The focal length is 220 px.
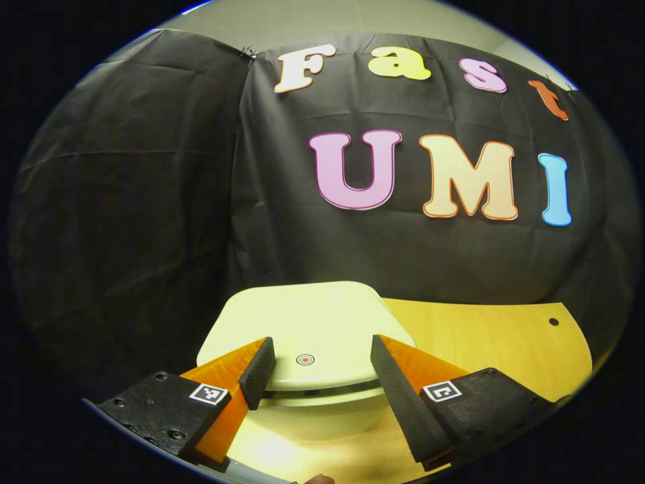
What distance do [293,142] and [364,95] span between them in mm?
319

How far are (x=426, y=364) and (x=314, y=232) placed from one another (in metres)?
0.669

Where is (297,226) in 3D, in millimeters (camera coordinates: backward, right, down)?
(-763, -91, -65)

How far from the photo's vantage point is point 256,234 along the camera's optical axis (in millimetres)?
835

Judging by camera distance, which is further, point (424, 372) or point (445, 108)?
point (445, 108)

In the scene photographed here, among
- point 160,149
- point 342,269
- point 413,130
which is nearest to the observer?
point 160,149

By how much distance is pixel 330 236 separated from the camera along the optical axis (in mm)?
731

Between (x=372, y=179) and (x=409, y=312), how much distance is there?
18.94 inches

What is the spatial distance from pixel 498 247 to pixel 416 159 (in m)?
0.423

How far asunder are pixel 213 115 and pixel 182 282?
654 millimetres

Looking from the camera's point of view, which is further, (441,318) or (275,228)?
(275,228)

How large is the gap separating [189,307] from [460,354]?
81.9 centimetres

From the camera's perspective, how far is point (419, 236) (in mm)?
617

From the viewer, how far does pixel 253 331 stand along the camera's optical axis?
18.8 centimetres

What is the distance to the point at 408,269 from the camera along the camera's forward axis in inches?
26.37

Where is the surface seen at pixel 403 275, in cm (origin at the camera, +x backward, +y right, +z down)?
(-68.3, 27.8, 12.9)

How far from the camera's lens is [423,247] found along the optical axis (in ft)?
2.047

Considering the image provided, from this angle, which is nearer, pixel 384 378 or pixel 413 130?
pixel 384 378

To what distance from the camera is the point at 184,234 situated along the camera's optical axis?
0.553 metres

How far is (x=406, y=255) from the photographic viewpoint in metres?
0.655

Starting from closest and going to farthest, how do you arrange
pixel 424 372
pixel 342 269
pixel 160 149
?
1. pixel 424 372
2. pixel 160 149
3. pixel 342 269

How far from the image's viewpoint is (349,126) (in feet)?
1.929

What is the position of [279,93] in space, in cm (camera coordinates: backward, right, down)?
(-62.1, -16.8, -65.3)
